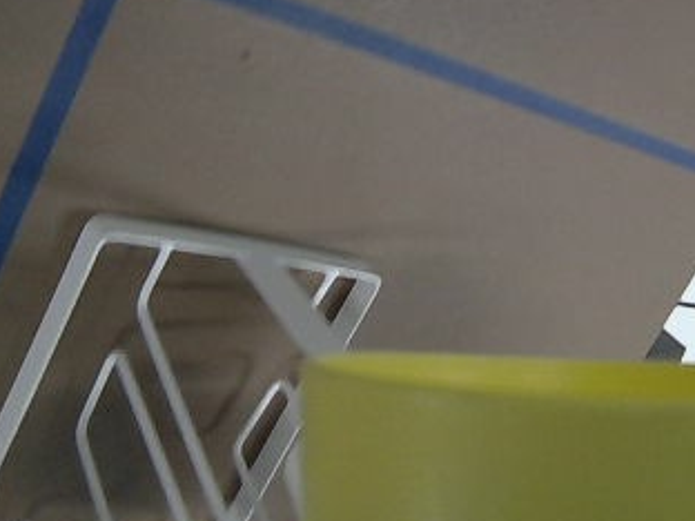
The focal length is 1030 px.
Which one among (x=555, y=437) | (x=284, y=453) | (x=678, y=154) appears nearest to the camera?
(x=555, y=437)

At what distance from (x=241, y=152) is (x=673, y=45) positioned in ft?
0.739

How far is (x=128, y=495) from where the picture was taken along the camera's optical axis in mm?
472

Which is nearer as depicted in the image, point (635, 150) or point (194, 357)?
point (194, 357)

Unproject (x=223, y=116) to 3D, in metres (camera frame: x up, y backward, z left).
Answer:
(0.053, -0.386, 0.045)

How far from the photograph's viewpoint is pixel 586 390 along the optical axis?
0.163 metres

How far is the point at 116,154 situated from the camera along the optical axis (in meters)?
0.375

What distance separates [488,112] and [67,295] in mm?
188

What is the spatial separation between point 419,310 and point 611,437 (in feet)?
1.291

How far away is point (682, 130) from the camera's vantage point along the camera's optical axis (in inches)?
20.57

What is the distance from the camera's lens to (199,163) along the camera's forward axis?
0.393 m

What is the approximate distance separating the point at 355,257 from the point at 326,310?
0.027 metres

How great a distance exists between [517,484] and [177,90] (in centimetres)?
28.5

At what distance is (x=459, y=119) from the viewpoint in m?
0.443

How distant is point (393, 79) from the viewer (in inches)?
16.26

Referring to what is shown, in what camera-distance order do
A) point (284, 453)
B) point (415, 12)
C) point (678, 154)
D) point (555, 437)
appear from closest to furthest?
point (555, 437)
point (415, 12)
point (284, 453)
point (678, 154)

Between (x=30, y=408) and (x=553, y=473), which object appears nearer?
(x=553, y=473)

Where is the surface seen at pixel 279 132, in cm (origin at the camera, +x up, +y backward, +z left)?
(5.0, -40.2, 2.6)

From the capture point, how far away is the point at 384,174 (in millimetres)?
440

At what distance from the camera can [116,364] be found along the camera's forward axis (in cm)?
42.6

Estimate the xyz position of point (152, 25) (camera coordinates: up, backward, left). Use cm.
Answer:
(7.9, -35.2, 6.5)

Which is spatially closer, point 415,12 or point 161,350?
point 415,12

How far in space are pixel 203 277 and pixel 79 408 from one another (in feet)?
0.231
